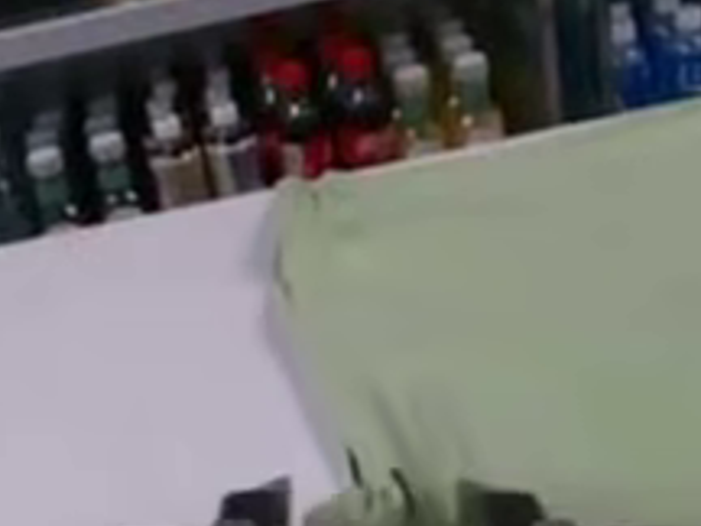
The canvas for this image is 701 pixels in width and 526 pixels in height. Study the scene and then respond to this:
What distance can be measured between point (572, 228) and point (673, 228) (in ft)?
0.132

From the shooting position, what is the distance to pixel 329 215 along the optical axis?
0.481 m

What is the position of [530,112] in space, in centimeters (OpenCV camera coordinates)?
(20.6, -17.4, 123.1)

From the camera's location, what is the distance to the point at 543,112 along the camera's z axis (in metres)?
1.209

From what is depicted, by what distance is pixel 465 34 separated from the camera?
1.294m

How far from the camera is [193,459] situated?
368mm

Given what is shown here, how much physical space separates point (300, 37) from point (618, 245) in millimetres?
960

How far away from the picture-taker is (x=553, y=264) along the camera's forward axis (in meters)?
0.433

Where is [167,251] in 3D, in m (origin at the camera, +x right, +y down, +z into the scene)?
(-0.084, -0.005, 0.483)

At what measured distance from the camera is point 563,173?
19.13 inches

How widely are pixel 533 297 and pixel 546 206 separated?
6.4cm

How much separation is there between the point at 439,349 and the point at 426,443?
0.164 ft

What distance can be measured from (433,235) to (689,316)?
0.115 metres

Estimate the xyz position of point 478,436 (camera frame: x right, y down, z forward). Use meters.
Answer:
(0.042, 0.057, 0.357)

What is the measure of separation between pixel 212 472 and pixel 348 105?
2.962ft

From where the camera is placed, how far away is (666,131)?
19.68 inches

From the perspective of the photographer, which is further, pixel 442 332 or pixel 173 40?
pixel 173 40

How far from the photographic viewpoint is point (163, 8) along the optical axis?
3.662 feet

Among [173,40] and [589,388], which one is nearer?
[589,388]

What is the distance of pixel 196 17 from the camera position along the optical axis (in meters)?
1.140
